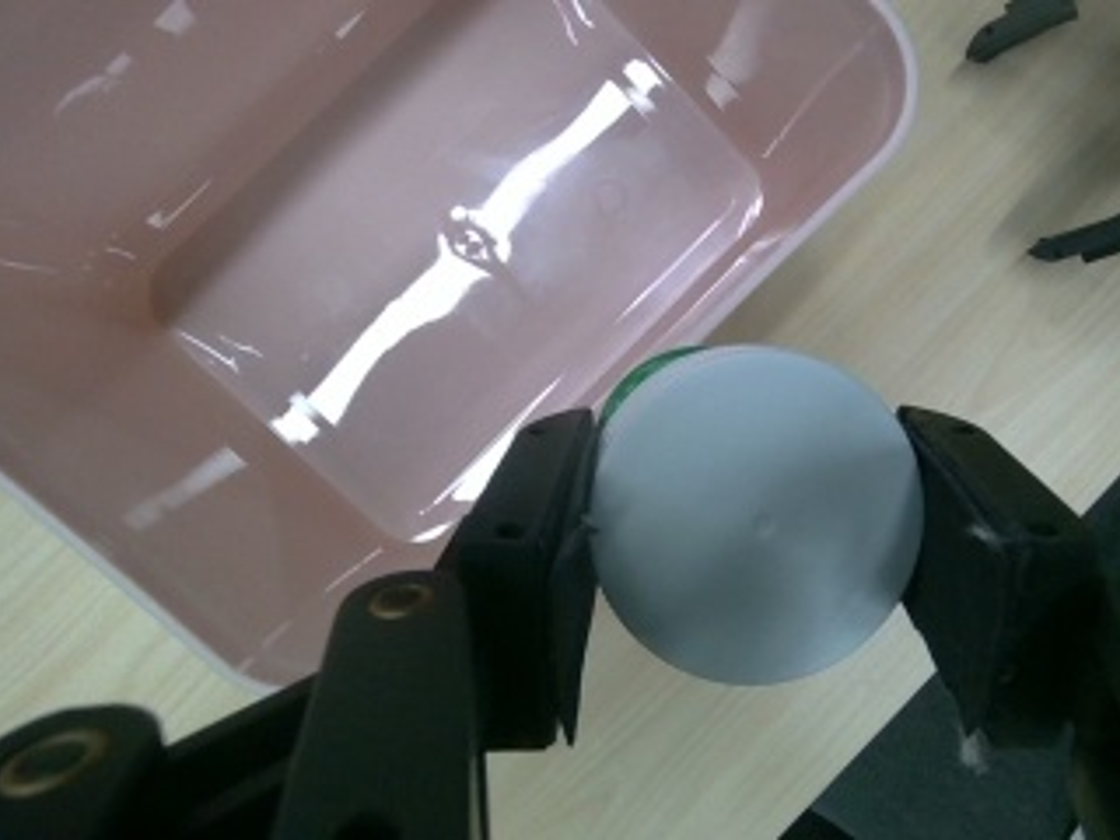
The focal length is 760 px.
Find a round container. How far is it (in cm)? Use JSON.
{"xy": [754, 474], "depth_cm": 8.9}
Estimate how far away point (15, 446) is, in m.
0.172
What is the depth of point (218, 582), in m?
0.190
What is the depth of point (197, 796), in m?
0.060
